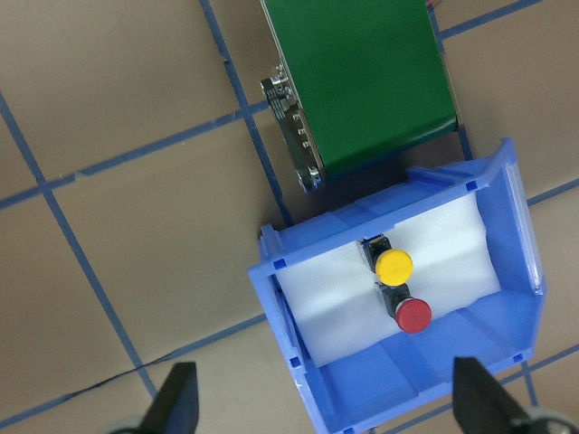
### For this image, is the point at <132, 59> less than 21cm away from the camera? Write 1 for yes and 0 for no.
0

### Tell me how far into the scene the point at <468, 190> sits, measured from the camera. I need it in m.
0.386

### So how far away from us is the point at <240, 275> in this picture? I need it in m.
0.509

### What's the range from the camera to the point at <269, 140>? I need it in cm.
48.3

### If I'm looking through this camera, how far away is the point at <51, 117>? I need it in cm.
44.8

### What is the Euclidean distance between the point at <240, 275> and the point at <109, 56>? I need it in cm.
28.3

